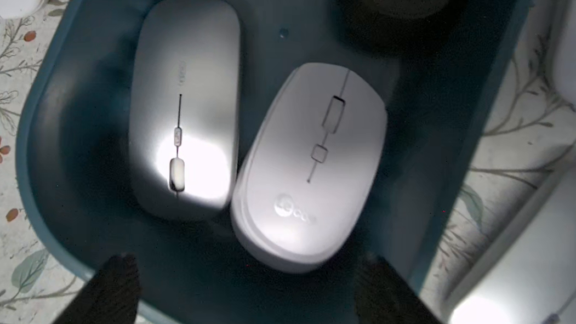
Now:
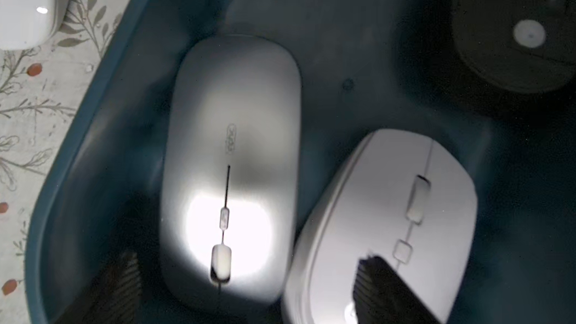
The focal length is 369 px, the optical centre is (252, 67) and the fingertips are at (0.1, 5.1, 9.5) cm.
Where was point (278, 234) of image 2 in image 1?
[222, 149]
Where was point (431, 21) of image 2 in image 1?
out of view
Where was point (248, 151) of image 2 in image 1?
[197, 84]
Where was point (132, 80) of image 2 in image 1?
[97, 33]
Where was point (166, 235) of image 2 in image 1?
[134, 157]
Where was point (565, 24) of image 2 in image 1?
out of view
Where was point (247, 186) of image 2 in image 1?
[197, 111]
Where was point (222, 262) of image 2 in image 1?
[178, 174]
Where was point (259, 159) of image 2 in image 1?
[207, 90]
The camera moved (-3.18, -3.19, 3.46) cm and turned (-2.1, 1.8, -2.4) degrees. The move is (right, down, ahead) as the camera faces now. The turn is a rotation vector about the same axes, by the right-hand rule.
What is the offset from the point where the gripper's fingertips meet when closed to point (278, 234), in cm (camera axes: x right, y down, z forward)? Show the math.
In image 1: (222, 149)
Lens distortion: small
Corrected for the turn = (222, 149) rotated by (2.1, -1.8, 2.4) degrees = (207, 134)
Shift in y = 134 - 234 = -100 px
Pixels from centre = 134 - 67 = 67 px
Depth = (focal length * move down - pixels from centre * move ahead) / shift = (369 * (-3.19) - 67 * 3.46) / (-100) = (-1177.11 - 231.82) / (-100) = -1408.93 / (-100) = 14.1 cm
Right of the camera: about 1.0 cm
Down from the camera: about 6.0 cm
From the fingertips = (right, down, depth) - fingertips = (1.0, 6.0, 14.1) - (0.1, 5.1, 9.5) = (0.9, 0.9, 4.6) cm
Between the fingers? no
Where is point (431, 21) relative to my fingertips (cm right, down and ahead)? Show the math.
In image 1: out of view, so can't triangulate
Depth: about 15.3 cm
Right of the camera = (x - centre x) * depth / focal length = (431 - 252) * 15.3 / 369 = 7.4 cm
Down from the camera = (y - centre y) * depth / focal length = (21 - 67) * 15.3 / 369 = -1.9 cm
From the fingertips = (right, down, depth) - fingertips = (7.4, -1.9, 15.3) - (0.1, 5.1, 9.5) = (7.3, -7.0, 5.8) cm
Between the fingers? no
